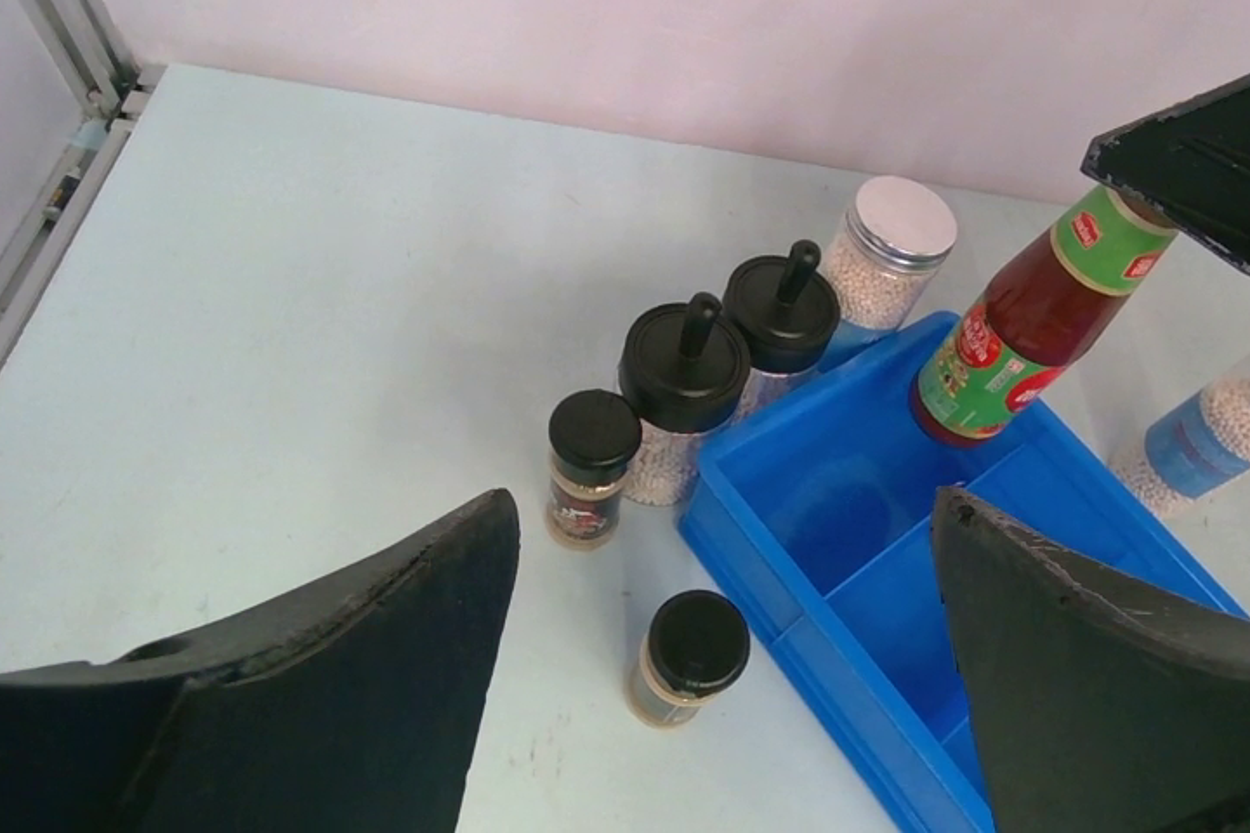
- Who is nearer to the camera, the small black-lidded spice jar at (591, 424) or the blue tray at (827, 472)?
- The small black-lidded spice jar
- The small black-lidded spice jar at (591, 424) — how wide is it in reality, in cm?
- 3.4 cm
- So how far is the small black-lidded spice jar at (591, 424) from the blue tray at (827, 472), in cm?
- 18.3 cm
